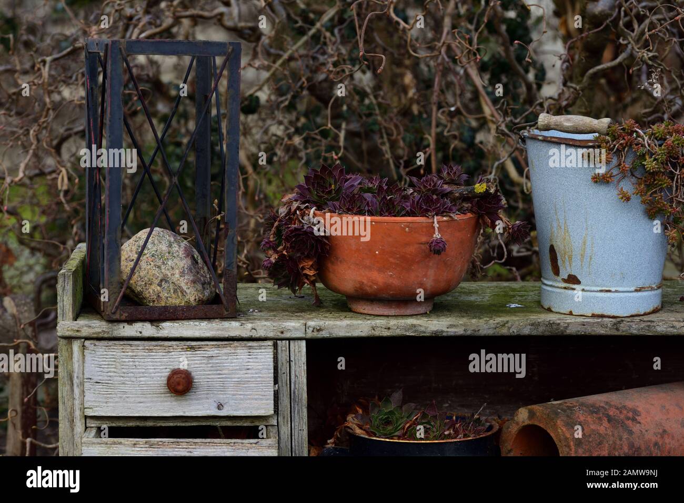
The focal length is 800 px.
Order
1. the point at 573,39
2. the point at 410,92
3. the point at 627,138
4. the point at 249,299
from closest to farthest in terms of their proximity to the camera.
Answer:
the point at 627,138 < the point at 249,299 < the point at 573,39 < the point at 410,92

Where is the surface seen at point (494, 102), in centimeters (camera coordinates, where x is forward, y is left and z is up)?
(356, -68, 67)

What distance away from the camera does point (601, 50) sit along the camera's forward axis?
3.23 meters

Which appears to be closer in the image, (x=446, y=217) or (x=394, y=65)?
(x=446, y=217)

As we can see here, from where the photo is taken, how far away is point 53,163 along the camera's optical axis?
3.76 meters

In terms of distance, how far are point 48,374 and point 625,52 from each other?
2.41m

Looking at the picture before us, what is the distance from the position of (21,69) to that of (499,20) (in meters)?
2.05

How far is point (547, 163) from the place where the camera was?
2146 millimetres

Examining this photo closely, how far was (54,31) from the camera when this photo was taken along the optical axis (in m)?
3.86

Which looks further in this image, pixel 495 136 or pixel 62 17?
pixel 62 17

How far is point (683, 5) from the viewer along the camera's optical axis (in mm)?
3010

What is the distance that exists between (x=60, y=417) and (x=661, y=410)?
1612 mm

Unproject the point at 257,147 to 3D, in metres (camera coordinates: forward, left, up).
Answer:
(3.58, 0.38, 0.47)

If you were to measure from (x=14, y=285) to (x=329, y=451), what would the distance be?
90.2 inches

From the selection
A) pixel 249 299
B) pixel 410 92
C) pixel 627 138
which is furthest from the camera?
pixel 410 92

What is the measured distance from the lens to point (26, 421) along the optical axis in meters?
3.22

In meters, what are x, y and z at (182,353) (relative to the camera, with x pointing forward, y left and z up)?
(2.03, 0.41, -0.26)

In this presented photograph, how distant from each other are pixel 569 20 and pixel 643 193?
1701 mm

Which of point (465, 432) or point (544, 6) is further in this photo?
point (544, 6)

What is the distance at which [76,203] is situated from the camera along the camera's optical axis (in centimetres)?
348

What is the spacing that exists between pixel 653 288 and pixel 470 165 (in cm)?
144

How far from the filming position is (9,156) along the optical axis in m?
4.61

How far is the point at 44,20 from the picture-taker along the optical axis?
12.5 ft
